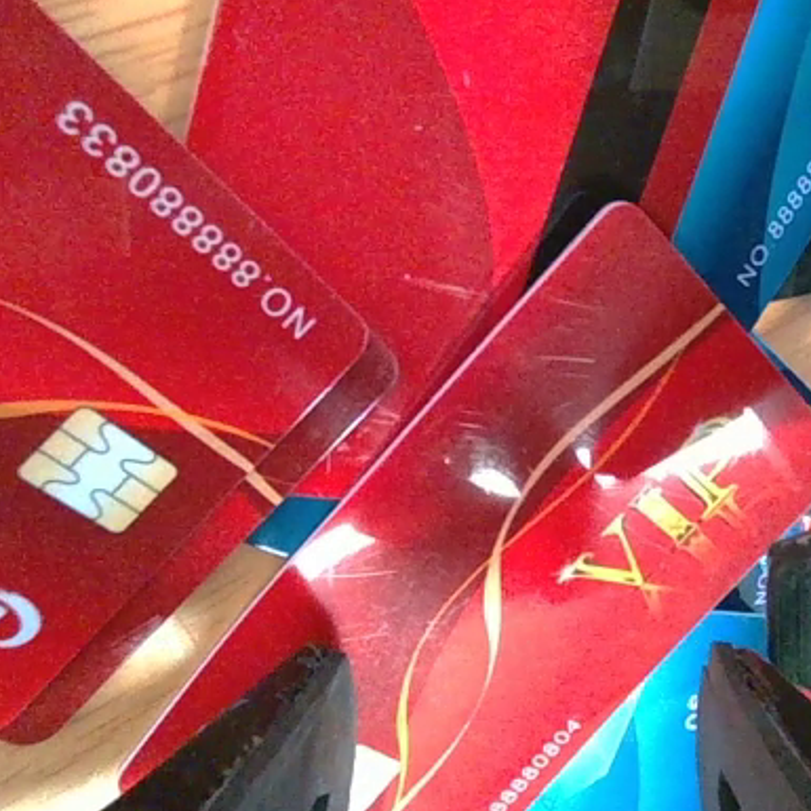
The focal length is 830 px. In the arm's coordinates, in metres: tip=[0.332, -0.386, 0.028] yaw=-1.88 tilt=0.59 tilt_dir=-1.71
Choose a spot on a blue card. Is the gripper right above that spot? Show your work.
Blue card: at (801, 114)
Where the gripper would land: (487, 650)
Gap right in the picture ≈ 0.044 m
Gap up in the picture ≈ 0.063 m
Picture right, in the arm's axes = (cos(yaw), sin(yaw)) = (cos(-1.88), sin(-1.88)) = (-0.304, -0.953)
Picture up, in the arm's axes = (-sin(yaw), cos(yaw)) = (0.953, -0.304)
Move = gap right · picture right + gap up · picture up = 0.044 · (-0.304, -0.953) + 0.063 · (0.953, -0.304) = (0.047, -0.061) m
New position = tip + move = (0.332, -0.386) + (0.047, -0.061) = (0.379, -0.447) m
Length of the move = √(0.047² + (-0.061)²) = 0.077 m
Lined up (within 0.02 m)? 0.077 ≥ 0.02, so no
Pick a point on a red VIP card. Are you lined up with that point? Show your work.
Red VIP card: at (618, 451)
Where the gripper would land: (487, 650)
Gap right in the picture ≈ 0.016 m
Gap up in the picture ≈ 0.024 m
Picture right, in the arm's axes = (cos(yaw), sin(yaw)) = (cos(-1.88), sin(-1.88)) = (-0.304, -0.953)
Picture up, in the arm's axes = (-sin(yaw), cos(yaw)) = (0.953, -0.304)
Move = gap right · picture right + gap up · picture up = 0.016 · (-0.304, -0.953) + 0.024 · (0.953, -0.304) = (0.018, -0.023) m
New position = tip + move = (0.332, -0.386) + (0.018, -0.023) = (0.350, -0.409) m
Length of the move = √(0.018² + (-0.023)²) = 0.029 m
Lined up (within 0.02 m)? 0.029 ≥ 0.02, so no
